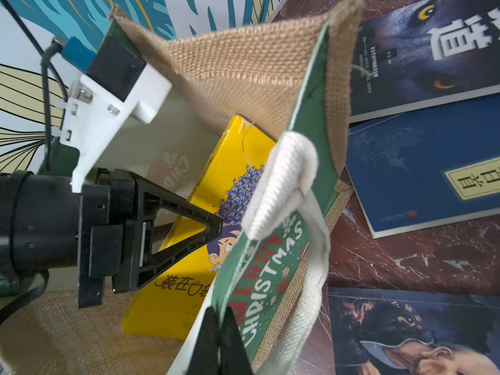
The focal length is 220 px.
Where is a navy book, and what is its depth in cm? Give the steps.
Position in the image: (441, 165)
Edge pixels: (437, 106), (459, 221)
Size in pixels = sqrt((459 - 437)**2 + (221 - 106)**2) = 117 px
Physical size ~ 11.8 cm
Distance from the camera = focal length * physical size / size in pixels = 220 * 11.8 / 117 = 22.2 cm
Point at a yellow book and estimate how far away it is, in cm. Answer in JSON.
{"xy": [160, 314], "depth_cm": 20.9}
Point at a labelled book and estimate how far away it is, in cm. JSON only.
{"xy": [441, 52], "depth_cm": 24.6}
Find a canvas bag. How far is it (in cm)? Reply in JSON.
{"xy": [236, 71], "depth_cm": 11.9}
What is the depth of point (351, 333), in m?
0.226
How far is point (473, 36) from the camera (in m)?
0.235
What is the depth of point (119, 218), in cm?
13.8
